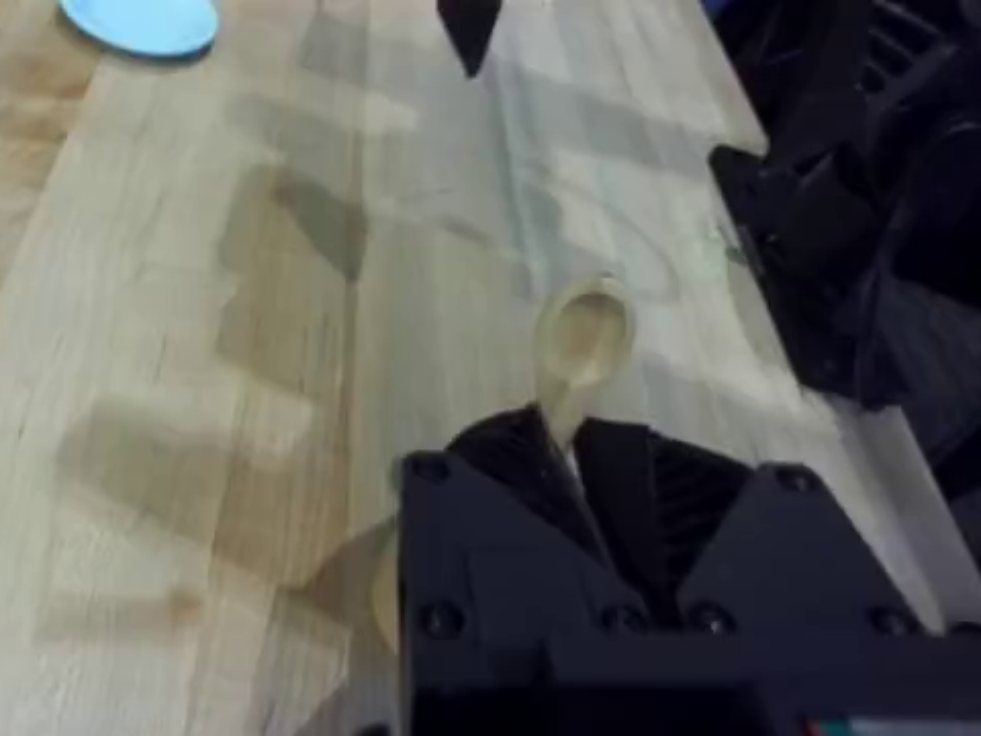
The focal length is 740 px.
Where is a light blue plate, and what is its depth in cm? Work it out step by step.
Location: (152, 29)
Opposite edges: (82, 28), (215, 28)
Apparent size = 215 − 82 = 133 px
Physical size ≈ 6.9 cm
Distance = focal length × physical size / apparent size = 740 × 6.9 / 133 = 38.4 cm
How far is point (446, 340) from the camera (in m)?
0.333
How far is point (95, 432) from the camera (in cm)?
25.6
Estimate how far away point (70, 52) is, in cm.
36.8
